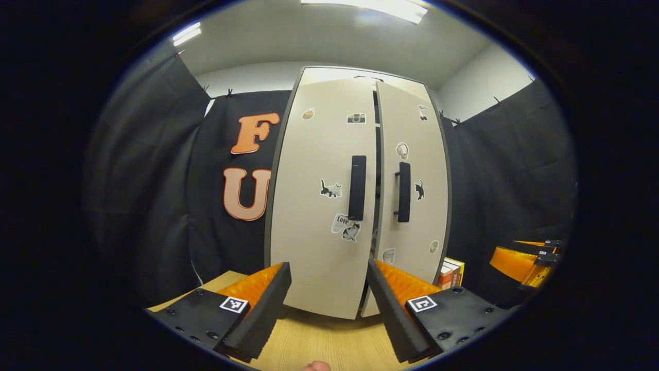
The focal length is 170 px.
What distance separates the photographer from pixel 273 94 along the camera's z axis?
3.074 ft

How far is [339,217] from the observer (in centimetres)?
33.5

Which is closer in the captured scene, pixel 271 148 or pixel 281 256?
pixel 281 256

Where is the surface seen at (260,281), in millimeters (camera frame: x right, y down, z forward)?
(-53, 82, 102)

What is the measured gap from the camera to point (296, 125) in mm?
405

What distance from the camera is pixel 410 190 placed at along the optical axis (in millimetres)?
300

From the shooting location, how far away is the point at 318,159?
0.368m

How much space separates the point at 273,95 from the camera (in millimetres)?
935

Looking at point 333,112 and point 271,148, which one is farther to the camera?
point 271,148

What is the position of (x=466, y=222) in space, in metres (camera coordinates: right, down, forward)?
(0.959, 0.268, 0.828)

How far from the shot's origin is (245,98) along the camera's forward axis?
929 millimetres

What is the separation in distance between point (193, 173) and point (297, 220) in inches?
34.40

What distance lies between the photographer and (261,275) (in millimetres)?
111

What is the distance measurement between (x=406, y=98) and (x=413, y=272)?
0.547 m

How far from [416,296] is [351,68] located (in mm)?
752

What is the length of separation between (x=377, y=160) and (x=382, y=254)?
0.228 meters

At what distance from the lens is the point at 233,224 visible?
811mm

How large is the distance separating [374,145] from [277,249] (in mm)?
358

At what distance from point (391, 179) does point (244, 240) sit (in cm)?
85.2

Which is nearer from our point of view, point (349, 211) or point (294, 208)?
point (349, 211)

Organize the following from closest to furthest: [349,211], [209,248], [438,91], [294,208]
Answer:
1. [349,211]
2. [294,208]
3. [209,248]
4. [438,91]

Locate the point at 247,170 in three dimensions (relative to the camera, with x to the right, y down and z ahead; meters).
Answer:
(-0.454, -0.113, 0.843)

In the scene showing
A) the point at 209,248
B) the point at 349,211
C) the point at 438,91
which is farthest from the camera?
the point at 438,91
